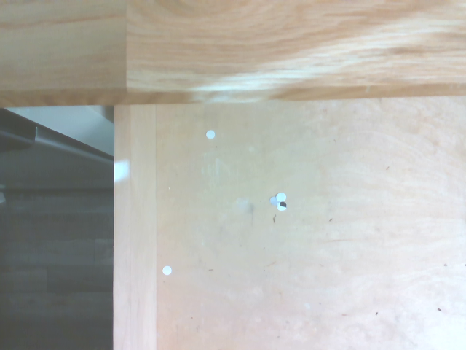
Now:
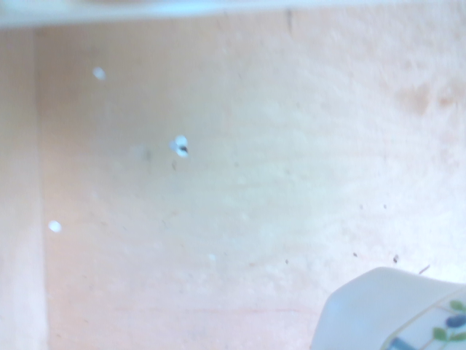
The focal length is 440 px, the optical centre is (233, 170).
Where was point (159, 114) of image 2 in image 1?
[263, 173]
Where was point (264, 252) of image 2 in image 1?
[355, 303]
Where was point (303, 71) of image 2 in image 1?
[392, 139]
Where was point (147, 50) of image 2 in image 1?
[254, 118]
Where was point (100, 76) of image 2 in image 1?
[212, 137]
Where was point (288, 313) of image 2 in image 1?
out of view
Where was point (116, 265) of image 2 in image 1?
[218, 309]
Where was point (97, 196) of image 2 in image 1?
[205, 245]
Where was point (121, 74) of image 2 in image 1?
[231, 138]
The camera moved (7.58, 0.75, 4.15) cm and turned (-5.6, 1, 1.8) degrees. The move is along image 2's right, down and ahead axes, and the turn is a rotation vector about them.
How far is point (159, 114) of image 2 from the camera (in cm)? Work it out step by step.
Match in image 1: (263, 173)
Lens distortion: small
Corrected for the turn = (263, 173) rotated by (5.6, -1, -1.8) degrees = (255, 129)
Disparity in x = 255 − 159 = 96 px
Pixels from centre = 255 − 233 = 22 px
Depth = (focal length × move right − pixels from centre × move ahead) / disparity = (440 × 7.58 − 22 × 4.15) / 96 = (3335.2 − 91.3) / 96 = 3243.9 / 96 = 33.8 cm
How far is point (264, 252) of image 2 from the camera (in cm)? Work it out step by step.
Match in image 1: (355, 303)
Lens distortion: small
Corrected for the turn = (355, 303) rotated by (5.6, -1, -1.8) degrees = (347, 253)
Disparity in x = 347 − 264 = 83 px
Pixels from centre = 347 − 233 = 114 px
Depth = (focal length × move right − pixels from centre × move ahead) / disparity = (440 × 7.58 − 114 × 4.15) / 83 = (3335.2 − 473.1) / 83 = 2862.1 / 83 = 34.5 cm
